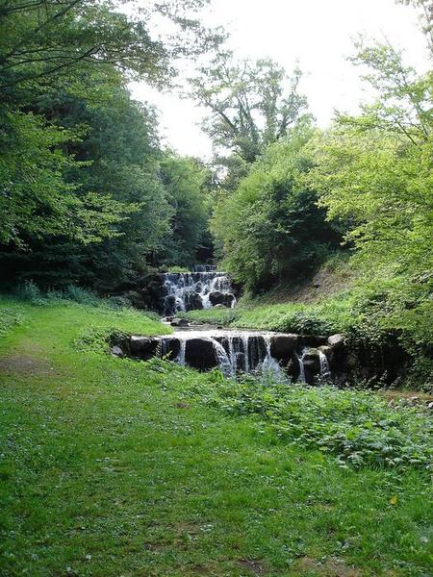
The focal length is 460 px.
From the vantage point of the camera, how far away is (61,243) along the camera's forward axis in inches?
801

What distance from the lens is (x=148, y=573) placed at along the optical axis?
3168 mm

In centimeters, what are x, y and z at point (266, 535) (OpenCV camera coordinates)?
(40, 198, 369)

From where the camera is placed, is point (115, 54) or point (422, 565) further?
point (115, 54)

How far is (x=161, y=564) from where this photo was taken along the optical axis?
329cm

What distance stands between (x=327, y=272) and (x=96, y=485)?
56.7 feet

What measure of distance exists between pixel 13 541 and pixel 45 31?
241 inches

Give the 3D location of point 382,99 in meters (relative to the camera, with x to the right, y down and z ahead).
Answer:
(3.66, -4.16, 10.12)

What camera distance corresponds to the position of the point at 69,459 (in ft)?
16.6

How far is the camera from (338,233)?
853 inches

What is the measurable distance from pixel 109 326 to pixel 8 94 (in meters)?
8.98

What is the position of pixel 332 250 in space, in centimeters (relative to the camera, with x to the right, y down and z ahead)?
(541, -177, 2144)

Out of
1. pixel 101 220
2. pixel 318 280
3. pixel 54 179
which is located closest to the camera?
pixel 54 179

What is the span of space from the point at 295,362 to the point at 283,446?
8.65m

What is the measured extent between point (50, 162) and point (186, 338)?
22.5 ft

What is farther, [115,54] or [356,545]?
[115,54]

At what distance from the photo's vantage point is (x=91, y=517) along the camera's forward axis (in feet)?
12.7

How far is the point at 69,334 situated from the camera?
13227mm

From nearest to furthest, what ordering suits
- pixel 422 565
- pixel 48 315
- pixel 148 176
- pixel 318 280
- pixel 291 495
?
pixel 422 565 → pixel 291 495 → pixel 48 315 → pixel 318 280 → pixel 148 176

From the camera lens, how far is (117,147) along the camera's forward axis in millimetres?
22578

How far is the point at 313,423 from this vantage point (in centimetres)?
661

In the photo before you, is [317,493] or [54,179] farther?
[54,179]

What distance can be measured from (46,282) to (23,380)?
13.4m
